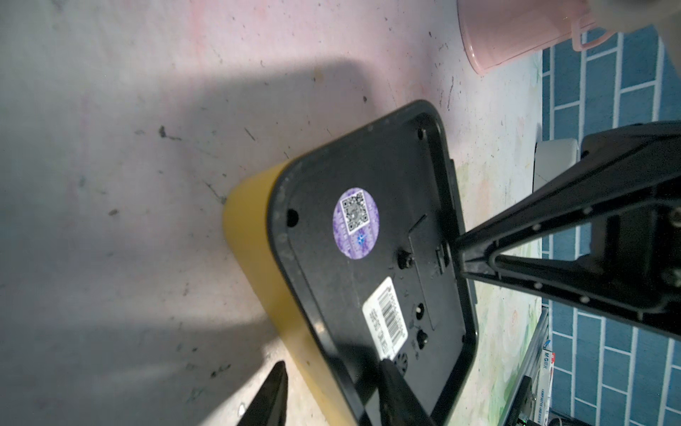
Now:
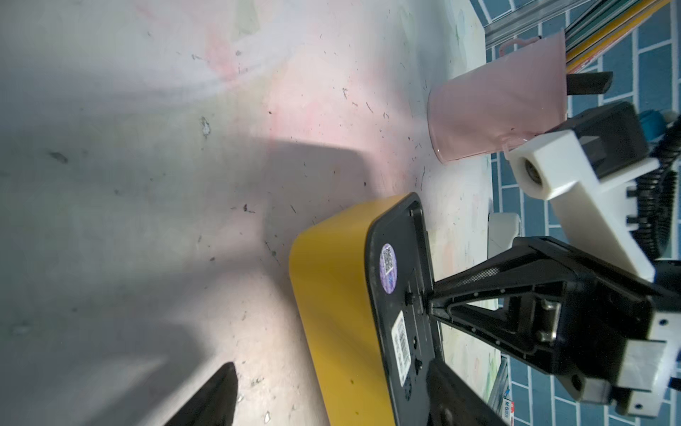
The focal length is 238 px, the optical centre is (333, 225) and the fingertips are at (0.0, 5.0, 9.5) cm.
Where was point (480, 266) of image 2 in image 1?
[537, 193]
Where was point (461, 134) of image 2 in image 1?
[504, 22]
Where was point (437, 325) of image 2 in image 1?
[467, 284]
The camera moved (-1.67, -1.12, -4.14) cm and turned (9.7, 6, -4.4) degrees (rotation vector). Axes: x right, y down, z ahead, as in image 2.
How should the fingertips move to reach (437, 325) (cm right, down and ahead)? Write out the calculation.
In image 1: (467, 284)
Lens distortion: small
With the camera's turn undone = (467, 284) rotated by (-9.7, -6, 4.4) degrees = (436, 334)
Disparity in y = 334 − 325 = 9 px, too small to triangulate
Depth by eye ≈ 16.4 cm
Right of the camera ≈ 7.2 cm
Down from the camera ≈ 6.4 cm
From the fingertips = (right, down, depth) − fingertips = (7.2, 6.4, 16.4) − (0.0, 5.0, 9.5) = (7.2, 1.4, 6.9) cm
Between the fingers? no
